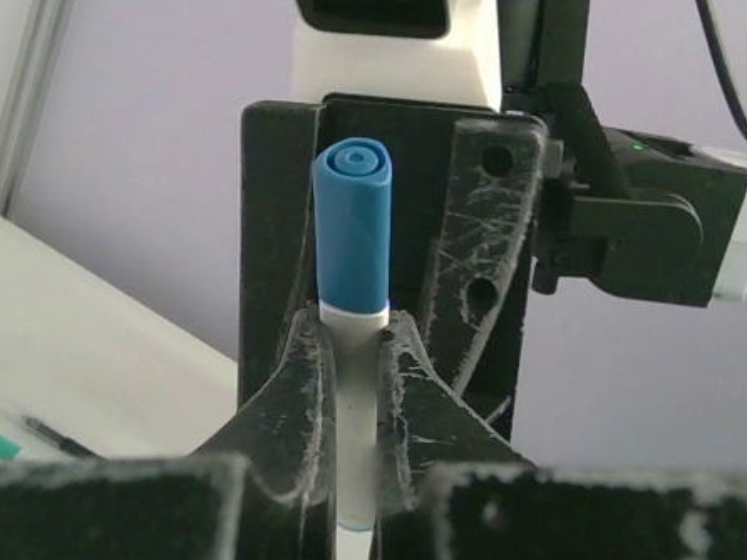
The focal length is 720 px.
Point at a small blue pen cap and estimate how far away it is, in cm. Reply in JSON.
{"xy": [354, 163], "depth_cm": 11.5}
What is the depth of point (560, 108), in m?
0.263
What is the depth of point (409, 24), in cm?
18.2
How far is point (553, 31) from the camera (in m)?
0.256
